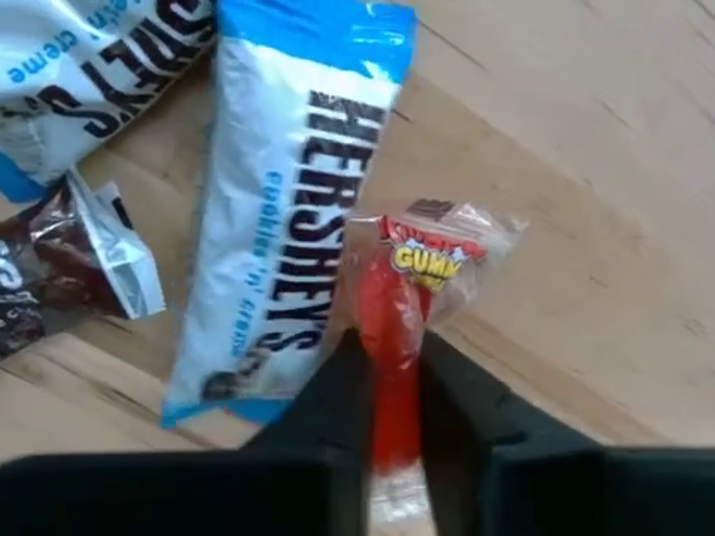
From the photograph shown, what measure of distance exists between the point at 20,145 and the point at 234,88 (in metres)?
0.042

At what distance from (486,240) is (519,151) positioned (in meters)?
0.017

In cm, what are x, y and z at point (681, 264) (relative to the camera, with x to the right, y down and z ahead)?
(6.3, -0.1, 9.4)

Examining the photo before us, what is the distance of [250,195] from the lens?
7.3cm

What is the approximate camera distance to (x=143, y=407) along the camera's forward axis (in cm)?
10.4

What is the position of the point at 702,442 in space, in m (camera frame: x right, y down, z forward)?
(0.079, 0.040, 0.111)

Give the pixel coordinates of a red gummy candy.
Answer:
[391,322]

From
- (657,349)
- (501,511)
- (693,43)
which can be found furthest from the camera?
(657,349)

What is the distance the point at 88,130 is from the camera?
7.9cm

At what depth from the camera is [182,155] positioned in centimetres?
8.5

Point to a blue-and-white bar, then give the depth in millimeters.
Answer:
[291, 224], 77 millimeters

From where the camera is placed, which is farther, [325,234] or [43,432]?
[43,432]

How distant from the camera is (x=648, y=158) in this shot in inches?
3.38

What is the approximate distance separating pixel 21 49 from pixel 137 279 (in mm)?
38

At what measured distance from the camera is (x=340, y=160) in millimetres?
73

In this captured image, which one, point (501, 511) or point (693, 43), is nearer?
point (501, 511)

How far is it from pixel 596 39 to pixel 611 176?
0.023 meters

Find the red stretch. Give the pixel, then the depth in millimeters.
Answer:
(386, 355), 90 millimeters

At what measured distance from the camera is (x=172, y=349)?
0.099 metres

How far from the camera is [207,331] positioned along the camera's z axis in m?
0.086
